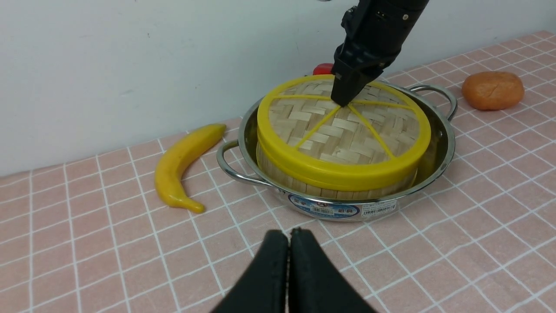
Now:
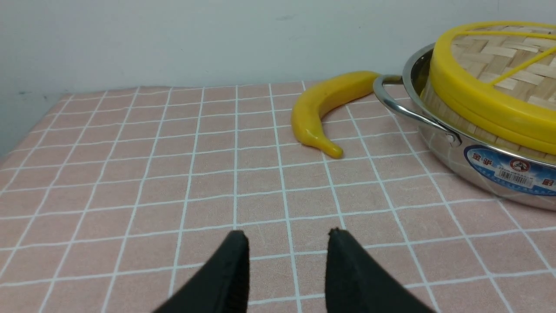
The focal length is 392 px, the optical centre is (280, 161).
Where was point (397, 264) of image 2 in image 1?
hidden
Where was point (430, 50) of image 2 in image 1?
[255, 111]
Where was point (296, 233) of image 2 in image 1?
[180, 291]
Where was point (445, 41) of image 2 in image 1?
[264, 107]
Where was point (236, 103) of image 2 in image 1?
[101, 176]
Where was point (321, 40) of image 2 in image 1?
[166, 103]
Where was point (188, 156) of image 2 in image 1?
[68, 244]
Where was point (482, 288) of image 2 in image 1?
hidden
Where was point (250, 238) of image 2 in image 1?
[142, 307]
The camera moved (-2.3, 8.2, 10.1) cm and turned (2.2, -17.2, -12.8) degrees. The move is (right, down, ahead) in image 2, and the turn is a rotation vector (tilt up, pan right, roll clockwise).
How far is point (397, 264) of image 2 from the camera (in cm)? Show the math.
Same point in image 1: hidden, so can't triangulate
Depth by eye ≈ 30.3 cm
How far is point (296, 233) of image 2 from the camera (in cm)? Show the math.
Same point in image 1: (180, 291)
Lens distortion: small
With the camera's turn undone = (180, 291) rotated by (-2.2, 17.2, 12.8) degrees = (271, 290)
Disparity in y = 290 − 233 = 57 px
Pixels from centre = 290 − 161 = 129 px
Depth = (focal length × move down − pixels from centre × move ahead) / disparity = (392 × 8.2 − 129 × 10.1) / 57 = (3214.4 − 1302.9) / 57 = 1911.5 / 57 = 33.5 cm
